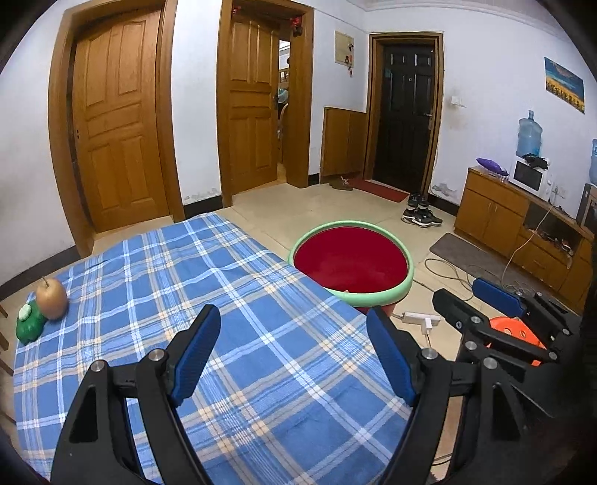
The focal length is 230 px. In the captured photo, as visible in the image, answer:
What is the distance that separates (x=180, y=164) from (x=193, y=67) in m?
0.753

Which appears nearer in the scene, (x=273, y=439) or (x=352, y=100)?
(x=273, y=439)

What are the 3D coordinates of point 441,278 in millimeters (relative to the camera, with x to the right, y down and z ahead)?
(849, 183, 1138)

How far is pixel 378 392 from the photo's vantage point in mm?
185

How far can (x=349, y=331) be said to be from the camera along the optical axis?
25.4 cm

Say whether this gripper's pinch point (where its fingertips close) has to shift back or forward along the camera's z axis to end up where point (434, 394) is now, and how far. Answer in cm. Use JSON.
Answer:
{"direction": "back", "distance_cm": 7.9}

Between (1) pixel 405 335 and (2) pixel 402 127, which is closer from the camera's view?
(1) pixel 405 335

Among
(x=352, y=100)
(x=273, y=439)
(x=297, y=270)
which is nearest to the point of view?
(x=273, y=439)

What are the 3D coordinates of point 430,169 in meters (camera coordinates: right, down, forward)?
(1.433, -0.818, 2.034)

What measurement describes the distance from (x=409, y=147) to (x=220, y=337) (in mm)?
2754

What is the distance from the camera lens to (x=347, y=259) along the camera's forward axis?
0.536 metres

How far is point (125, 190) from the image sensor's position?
4.832ft

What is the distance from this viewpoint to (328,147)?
231.0cm

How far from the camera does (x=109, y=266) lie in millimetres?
330

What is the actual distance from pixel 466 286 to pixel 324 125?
1978mm

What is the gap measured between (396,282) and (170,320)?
41.0 centimetres

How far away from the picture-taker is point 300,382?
199 mm

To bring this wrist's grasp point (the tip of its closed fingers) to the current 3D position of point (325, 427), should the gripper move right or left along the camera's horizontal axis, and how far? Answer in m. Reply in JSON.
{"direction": "right", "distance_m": 0.027}

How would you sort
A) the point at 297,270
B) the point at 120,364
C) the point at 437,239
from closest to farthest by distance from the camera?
the point at 120,364 → the point at 297,270 → the point at 437,239

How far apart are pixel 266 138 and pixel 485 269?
2321mm

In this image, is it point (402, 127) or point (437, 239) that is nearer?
point (437, 239)

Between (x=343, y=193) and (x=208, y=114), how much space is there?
1.490m

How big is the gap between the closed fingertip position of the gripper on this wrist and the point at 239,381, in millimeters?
131

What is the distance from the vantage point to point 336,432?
153mm

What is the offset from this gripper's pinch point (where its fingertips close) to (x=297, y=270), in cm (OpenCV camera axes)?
(0.3, 0.1, 21.9)

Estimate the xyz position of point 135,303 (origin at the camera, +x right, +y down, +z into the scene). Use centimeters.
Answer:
(-23.4, 8.3, 26.8)

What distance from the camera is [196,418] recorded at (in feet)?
0.516
